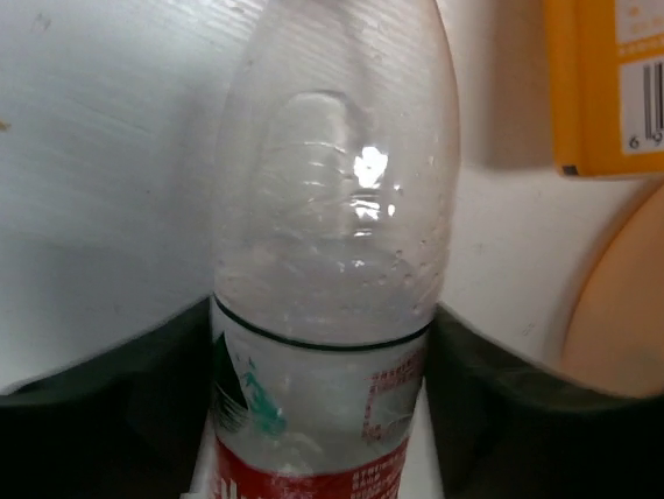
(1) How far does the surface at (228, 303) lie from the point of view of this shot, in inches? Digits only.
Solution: 4.1
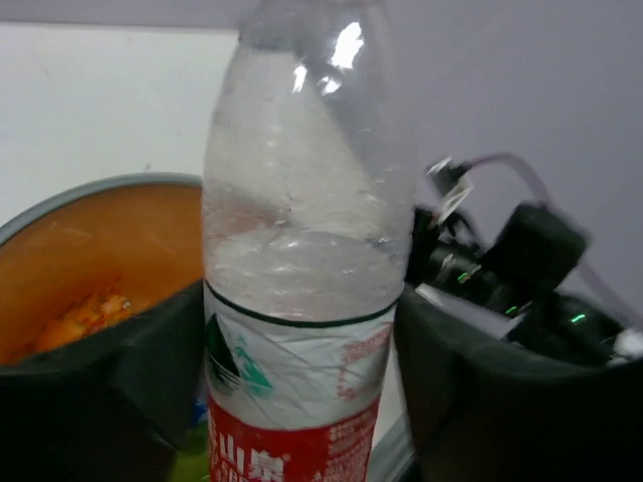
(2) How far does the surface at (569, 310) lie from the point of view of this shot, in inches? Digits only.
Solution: 14.3
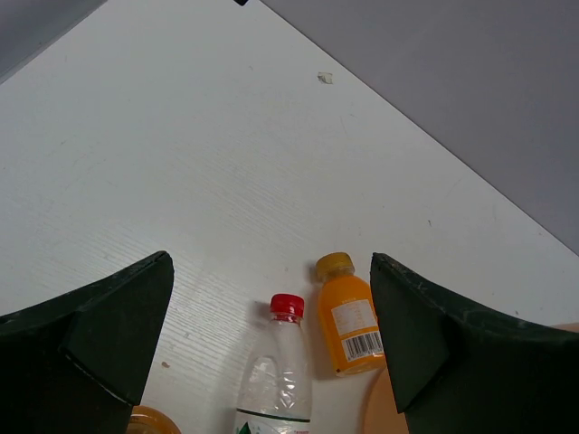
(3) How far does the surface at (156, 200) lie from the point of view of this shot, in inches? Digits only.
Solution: 13.6
